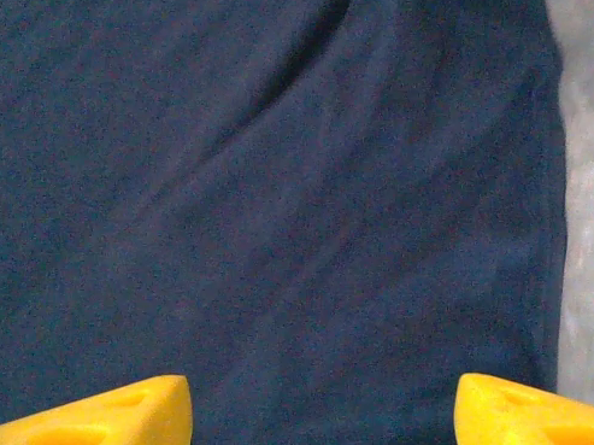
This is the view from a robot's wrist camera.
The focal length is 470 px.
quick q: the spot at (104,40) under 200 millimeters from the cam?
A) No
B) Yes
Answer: A)
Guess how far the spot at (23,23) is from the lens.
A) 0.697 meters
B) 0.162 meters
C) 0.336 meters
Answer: C)
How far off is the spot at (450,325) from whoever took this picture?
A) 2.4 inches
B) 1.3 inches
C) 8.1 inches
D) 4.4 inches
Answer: C)
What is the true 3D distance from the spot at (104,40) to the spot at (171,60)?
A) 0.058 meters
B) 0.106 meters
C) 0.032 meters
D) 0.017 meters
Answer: A)
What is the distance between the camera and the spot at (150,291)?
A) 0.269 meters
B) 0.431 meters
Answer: A)
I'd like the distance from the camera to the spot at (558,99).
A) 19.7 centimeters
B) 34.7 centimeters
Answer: A)
